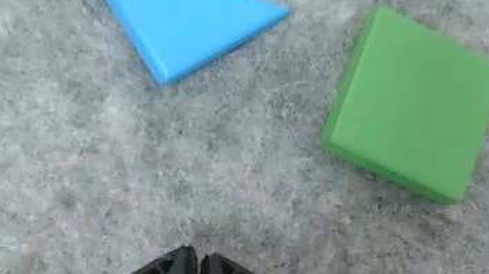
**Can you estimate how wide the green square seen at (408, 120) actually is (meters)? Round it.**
about 0.04 meters

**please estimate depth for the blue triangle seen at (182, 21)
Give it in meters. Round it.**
about 0.14 meters

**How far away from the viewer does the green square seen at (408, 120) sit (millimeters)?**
about 142 millimeters

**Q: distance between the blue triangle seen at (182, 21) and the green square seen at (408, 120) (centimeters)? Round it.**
about 6 centimeters

